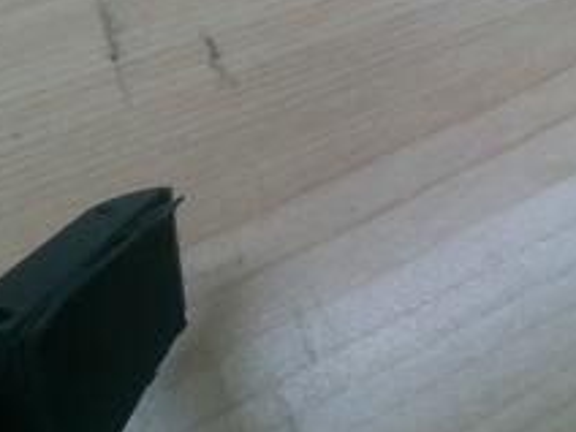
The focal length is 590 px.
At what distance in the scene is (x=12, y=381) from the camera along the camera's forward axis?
0.063m

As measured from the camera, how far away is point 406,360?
0.103 meters

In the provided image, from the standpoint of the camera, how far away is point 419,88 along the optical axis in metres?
0.125

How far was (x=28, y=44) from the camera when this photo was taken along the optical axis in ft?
0.481

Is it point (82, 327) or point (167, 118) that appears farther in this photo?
point (167, 118)

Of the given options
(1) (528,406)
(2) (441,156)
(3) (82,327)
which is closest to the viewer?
(3) (82,327)

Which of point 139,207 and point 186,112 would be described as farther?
point 186,112

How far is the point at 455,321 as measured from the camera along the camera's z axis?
0.340 feet

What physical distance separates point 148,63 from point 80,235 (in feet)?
0.233

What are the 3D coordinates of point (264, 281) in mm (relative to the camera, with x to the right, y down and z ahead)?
(-4, 12, 113)

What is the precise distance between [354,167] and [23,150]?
2.76 inches

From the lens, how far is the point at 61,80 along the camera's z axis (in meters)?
0.140

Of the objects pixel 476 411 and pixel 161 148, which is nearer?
pixel 476 411

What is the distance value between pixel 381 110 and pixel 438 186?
0.022 meters

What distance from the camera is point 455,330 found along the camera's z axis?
0.338ft

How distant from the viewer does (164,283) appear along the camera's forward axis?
0.285 ft

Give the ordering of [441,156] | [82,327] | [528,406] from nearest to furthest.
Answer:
[82,327] → [528,406] → [441,156]

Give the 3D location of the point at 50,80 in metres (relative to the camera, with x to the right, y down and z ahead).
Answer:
(-0.053, -0.031, 0.141)

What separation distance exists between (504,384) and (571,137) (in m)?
0.053

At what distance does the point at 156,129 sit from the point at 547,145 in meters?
0.083

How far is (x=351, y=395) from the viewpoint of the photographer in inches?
4.02

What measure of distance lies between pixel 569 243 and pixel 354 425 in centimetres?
5.1

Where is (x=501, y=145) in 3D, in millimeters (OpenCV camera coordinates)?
(44, -15, 116)
